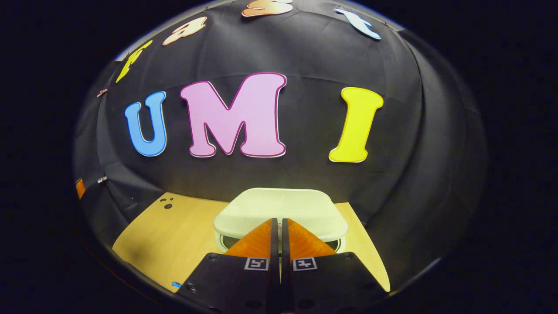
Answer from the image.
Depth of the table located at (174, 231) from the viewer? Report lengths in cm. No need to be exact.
40cm

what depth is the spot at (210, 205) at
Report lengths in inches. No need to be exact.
25in

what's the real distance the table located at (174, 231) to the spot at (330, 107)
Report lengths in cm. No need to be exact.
80cm

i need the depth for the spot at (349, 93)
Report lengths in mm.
324mm

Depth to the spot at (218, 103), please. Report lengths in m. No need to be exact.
0.35m

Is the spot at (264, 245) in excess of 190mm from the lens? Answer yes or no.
No

